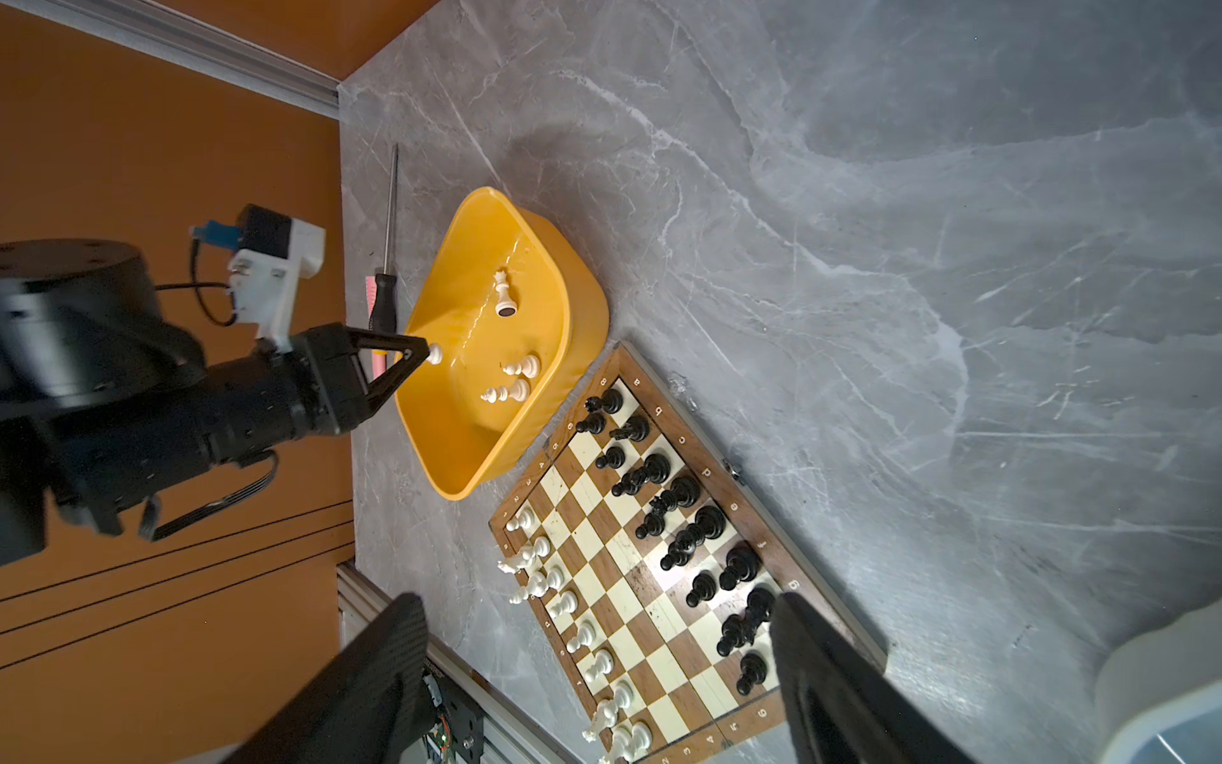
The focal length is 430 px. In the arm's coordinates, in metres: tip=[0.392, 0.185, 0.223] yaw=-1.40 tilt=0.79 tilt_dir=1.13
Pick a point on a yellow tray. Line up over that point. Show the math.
Yellow tray: pixel (463, 463)
Where the gripper would land: (815, 445)
Offset right in the picture: about -0.314 m
Offset up in the picture: about -0.053 m
Picture right, in the arm's axes = (cos(yaw), sin(yaw)) = (cos(-1.40), sin(-1.40)) = (0.170, -0.985)
Picture up, in the arm's axes = (-sin(yaw), cos(yaw)) = (0.985, 0.170)
Move = offset right * picture right + offset up * picture up = -0.314 * (0.170, -0.985) + (-0.053) * (0.985, 0.170) = (-0.106, 0.300) m
Target = tip + move = (0.392, 0.185) + (-0.106, 0.300) = (0.286, 0.485) m
Length of the move = sqrt((-0.106)^2 + 0.300^2) = 0.318 m
Lined up to begin with (within 0.02 m)? 0.318 >= 0.02, so no
